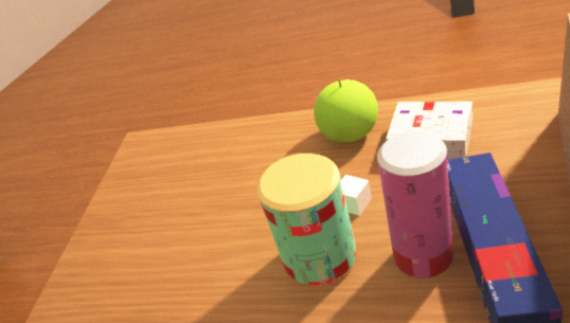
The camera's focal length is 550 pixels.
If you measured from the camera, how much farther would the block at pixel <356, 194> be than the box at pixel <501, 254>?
By about 11.0cm.
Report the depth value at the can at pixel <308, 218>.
Approximately 46.8cm.
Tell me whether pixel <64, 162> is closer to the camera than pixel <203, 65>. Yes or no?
Yes
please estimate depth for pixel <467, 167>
That's 55.0cm.
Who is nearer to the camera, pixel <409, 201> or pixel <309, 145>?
That's pixel <409, 201>.
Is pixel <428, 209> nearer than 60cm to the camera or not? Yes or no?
Yes
